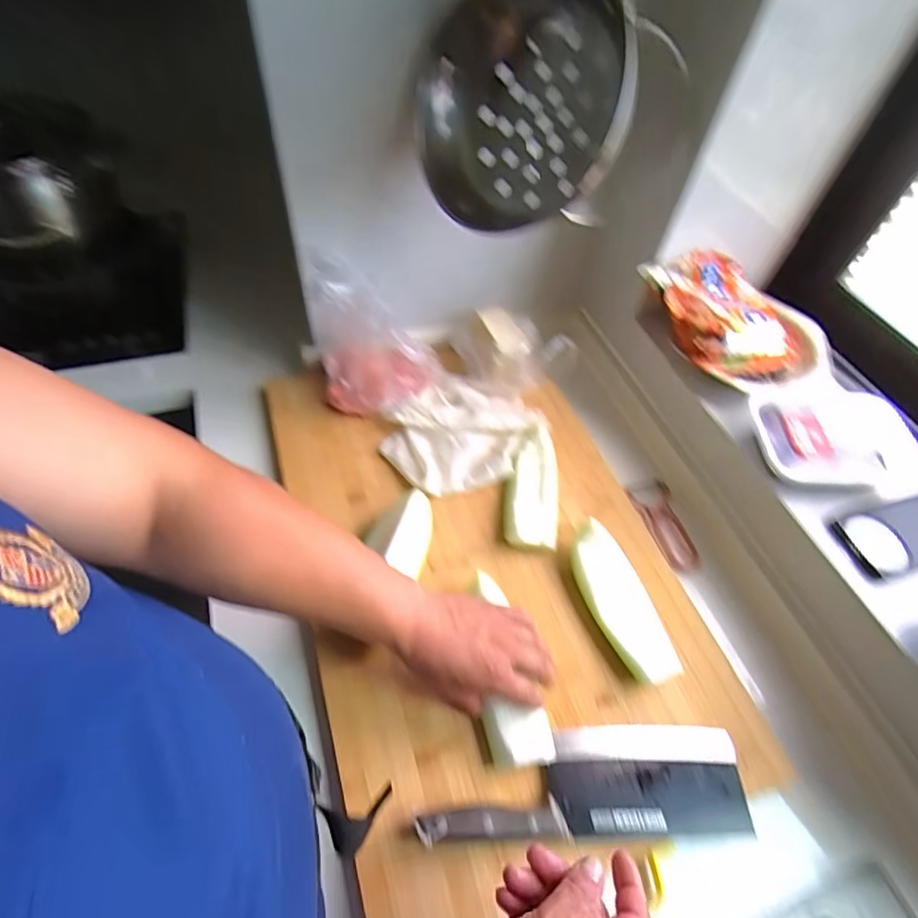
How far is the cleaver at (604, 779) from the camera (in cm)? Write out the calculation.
Edge pixels: (412, 822), (750, 811)
Physical span ≈ 29.8 cm
Apparent span = √((750 - 412)² + (822 - 811)²) = 338 px
Focal length ≈ 520 px
Depth = focal length × physical span / apparent span = 520 × 29.8 / 338 = 45.8 cm
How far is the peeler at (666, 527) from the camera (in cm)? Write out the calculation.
Edge pixels: (644, 485), (692, 572)
Physical span ≈ 12.5 cm
Apparent span = √((692 - 644)² + (572 - 485)²) = 99 px
Depth = focal length × physical span / apparent span = 520 × 12.5 / 99 = 65.7 cm
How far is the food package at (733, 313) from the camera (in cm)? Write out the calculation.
Edge pixels: (647, 262), (805, 382)
Physical span ≈ 25.2 cm
Apparent span = √((805 - 647)² + (382 - 262)²) = 198 px
Depth = focal length × physical span / apparent span = 520 × 25.2 / 198 = 66.2 cm
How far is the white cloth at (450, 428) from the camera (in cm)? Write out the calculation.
Edge pixels: (396, 405), (507, 477)
Physical span ≈ 17.2 cm
Apparent span = √((507 - 396)² + (477 - 405)²) = 132 px
Depth = focal length × physical span / apparent span = 520 × 17.2 / 132 = 67.8 cm
